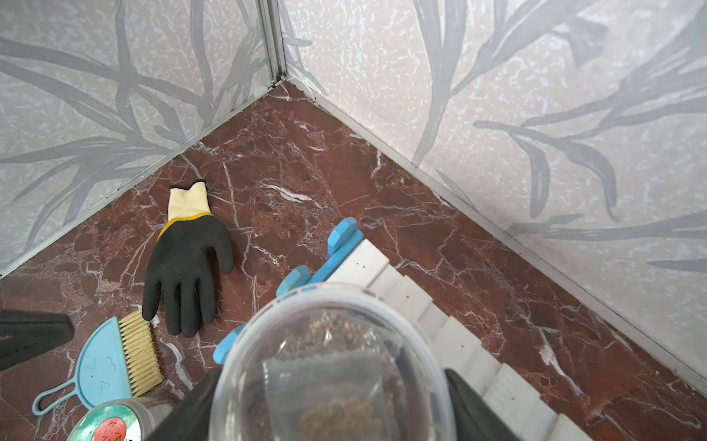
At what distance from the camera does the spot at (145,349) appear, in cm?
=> 37.1 centimeters
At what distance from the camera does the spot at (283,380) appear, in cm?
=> 8.0 centimeters
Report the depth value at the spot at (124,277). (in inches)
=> 16.4 inches
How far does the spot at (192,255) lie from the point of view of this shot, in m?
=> 0.409 meters
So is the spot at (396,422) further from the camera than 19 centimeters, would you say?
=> no
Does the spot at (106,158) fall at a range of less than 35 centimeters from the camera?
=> no
